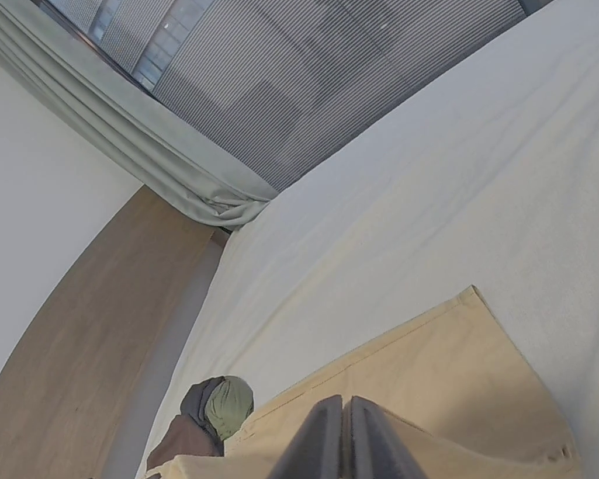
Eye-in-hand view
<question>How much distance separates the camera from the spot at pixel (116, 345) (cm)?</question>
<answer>93.1 centimetres</answer>
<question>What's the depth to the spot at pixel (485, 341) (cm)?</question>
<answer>27.0 centimetres</answer>
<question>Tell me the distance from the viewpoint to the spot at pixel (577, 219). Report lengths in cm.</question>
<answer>25.1 centimetres</answer>
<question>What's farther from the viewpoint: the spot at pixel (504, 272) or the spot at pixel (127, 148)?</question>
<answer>The spot at pixel (127, 148)</answer>
